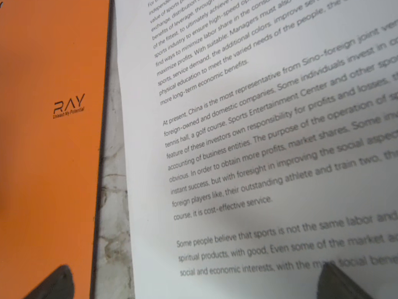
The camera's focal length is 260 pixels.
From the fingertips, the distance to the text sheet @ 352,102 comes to 3.4in.
